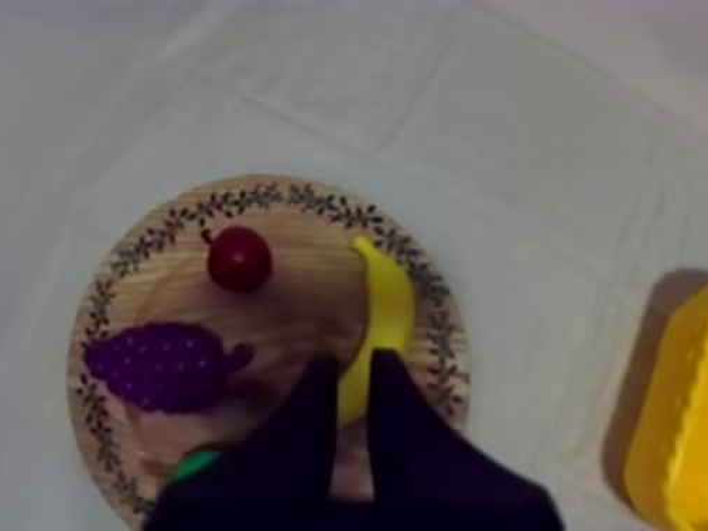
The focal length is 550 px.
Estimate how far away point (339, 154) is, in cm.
43.9
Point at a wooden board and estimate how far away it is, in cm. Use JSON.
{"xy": [301, 318], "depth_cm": 40.4}
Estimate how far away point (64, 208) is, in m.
0.409
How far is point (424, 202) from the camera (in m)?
0.435
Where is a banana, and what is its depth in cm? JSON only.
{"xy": [390, 324], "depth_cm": 37.2}
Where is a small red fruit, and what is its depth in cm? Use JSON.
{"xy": [238, 257], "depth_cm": 37.1}
